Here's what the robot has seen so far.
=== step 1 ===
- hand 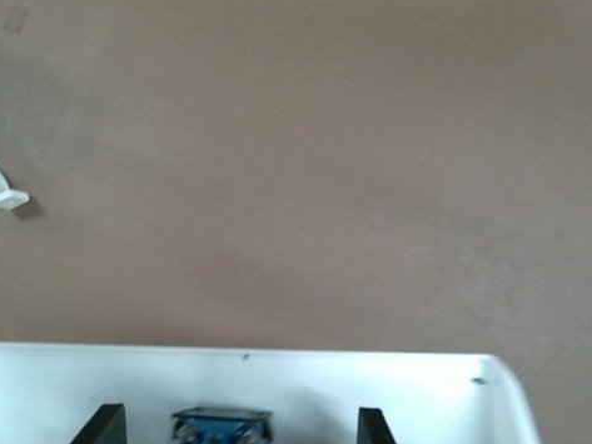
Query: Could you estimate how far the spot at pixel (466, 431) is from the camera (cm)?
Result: About 18.4 cm.
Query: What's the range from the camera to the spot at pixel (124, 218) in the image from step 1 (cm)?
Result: About 43.8 cm.
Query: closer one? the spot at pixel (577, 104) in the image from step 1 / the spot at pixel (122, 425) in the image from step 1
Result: The spot at pixel (122, 425) in the image from step 1.
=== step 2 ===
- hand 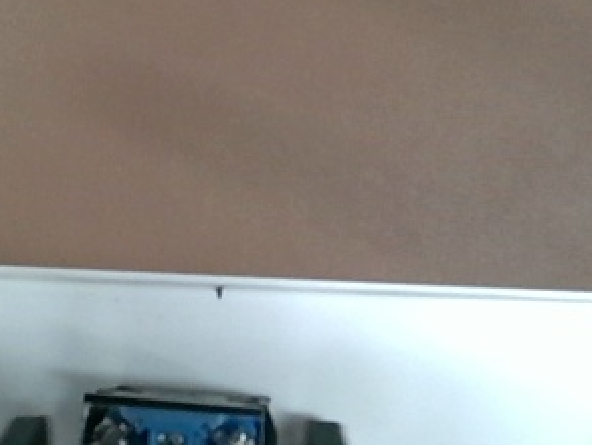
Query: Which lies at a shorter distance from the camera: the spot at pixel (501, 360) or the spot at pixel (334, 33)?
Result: The spot at pixel (501, 360).
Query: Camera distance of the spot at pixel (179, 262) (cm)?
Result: About 37.9 cm.
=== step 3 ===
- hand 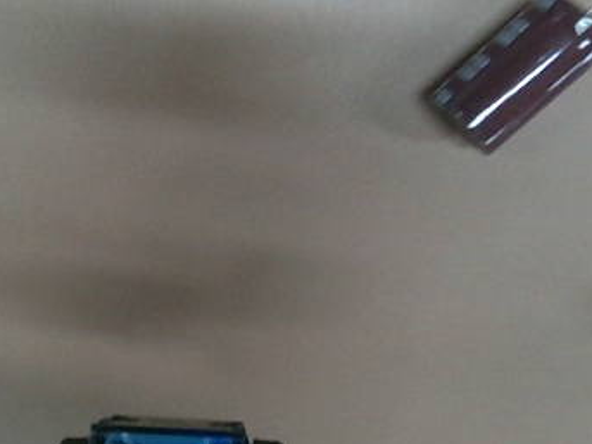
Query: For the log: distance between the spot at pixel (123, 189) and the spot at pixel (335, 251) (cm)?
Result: About 8.9 cm.
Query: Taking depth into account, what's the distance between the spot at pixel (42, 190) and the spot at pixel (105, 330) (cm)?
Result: About 6.6 cm.
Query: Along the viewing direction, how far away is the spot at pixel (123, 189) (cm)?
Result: About 25.7 cm.
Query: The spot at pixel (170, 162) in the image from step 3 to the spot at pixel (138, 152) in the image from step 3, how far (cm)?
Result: About 1.3 cm.
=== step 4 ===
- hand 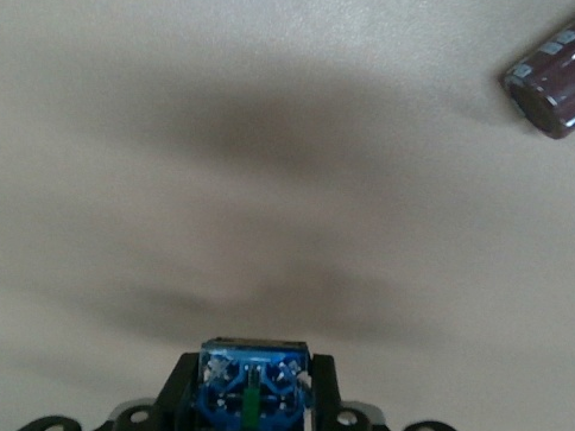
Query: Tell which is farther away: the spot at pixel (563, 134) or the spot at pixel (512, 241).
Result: The spot at pixel (512, 241).
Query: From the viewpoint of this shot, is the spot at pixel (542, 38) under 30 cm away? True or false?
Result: True.
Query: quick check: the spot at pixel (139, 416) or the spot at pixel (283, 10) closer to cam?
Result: The spot at pixel (139, 416).
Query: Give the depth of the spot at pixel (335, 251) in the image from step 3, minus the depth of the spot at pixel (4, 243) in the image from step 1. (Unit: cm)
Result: -17.1 cm.
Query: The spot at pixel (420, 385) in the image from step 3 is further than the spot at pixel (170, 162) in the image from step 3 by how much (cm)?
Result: About 4.5 cm.
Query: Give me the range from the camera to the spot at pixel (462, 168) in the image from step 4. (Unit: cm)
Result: About 18.0 cm.
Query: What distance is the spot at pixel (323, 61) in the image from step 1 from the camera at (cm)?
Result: About 44.8 cm.
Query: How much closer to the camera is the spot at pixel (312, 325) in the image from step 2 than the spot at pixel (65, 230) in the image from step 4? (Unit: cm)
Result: 3.0 cm.
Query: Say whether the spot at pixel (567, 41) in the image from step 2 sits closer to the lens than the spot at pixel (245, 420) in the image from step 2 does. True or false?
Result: False.
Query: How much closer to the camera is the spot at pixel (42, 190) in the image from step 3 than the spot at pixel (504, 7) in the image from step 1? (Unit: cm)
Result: 18.8 cm.
